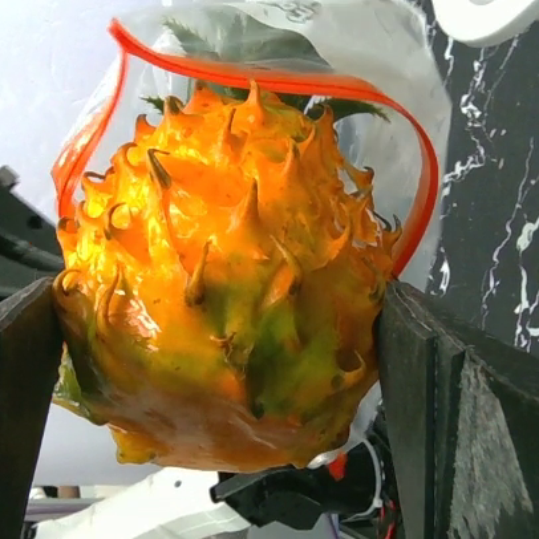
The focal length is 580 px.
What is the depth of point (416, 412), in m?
0.116
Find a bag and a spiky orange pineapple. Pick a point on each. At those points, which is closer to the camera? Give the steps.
Bag: pixel (288, 21), depth: about 16.8 cm
Spiky orange pineapple: pixel (221, 283), depth: about 11.9 cm
Comparison: 11.9 < 16.8
Closer: spiky orange pineapple
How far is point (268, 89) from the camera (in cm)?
14.8
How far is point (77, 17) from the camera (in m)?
0.656
